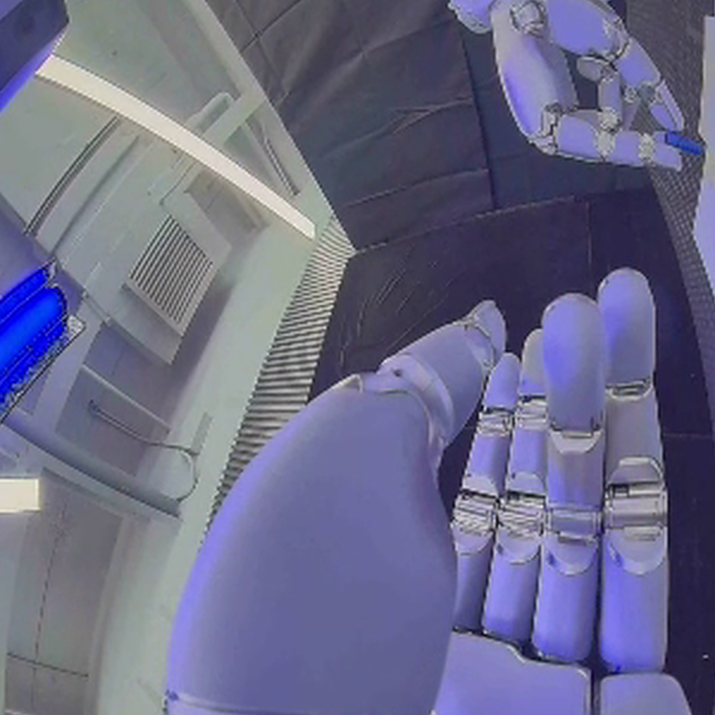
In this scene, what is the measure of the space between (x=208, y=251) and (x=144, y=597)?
1556mm

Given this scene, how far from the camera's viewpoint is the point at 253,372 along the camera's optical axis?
1.615m

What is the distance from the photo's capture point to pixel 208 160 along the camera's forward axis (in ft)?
4.646

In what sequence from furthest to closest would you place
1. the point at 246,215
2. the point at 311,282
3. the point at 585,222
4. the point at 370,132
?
1. the point at 246,215
2. the point at 311,282
3. the point at 370,132
4. the point at 585,222

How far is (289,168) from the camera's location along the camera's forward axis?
272.2 cm

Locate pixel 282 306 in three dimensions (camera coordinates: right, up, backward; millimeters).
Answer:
(-412, 231, -1783)

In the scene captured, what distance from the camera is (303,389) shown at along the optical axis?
4.354 feet

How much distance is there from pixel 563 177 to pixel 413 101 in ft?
2.084

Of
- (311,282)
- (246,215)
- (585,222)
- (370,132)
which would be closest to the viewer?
(585,222)

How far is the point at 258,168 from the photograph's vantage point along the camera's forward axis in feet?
8.517

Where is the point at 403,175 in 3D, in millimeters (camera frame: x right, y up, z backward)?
(177, 638, -1342)

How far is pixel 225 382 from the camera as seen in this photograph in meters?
1.710

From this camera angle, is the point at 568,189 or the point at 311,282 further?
the point at 311,282

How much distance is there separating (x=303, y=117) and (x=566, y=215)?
1.140 m

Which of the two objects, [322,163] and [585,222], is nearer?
[585,222]

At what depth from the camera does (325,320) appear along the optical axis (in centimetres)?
149.4

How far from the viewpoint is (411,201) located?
1.398 m

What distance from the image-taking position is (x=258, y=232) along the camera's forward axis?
99.22 inches

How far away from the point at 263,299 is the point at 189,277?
449 mm

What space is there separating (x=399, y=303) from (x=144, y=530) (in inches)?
63.63

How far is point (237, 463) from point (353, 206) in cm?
107.3

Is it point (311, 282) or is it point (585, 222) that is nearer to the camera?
point (585, 222)

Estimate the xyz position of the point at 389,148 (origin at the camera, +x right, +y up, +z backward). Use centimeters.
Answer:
(10.9, 71.3, -130.0)
